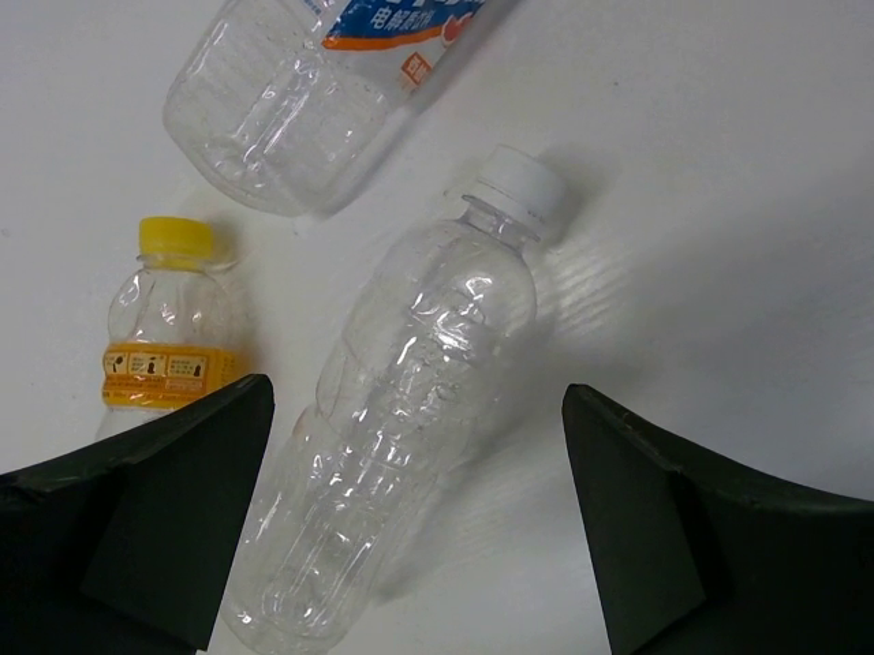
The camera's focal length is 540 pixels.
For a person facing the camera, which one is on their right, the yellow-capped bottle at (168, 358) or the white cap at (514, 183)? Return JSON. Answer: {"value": "the yellow-capped bottle"}
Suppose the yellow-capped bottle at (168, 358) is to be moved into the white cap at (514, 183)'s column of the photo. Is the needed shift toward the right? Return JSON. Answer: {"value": "yes"}
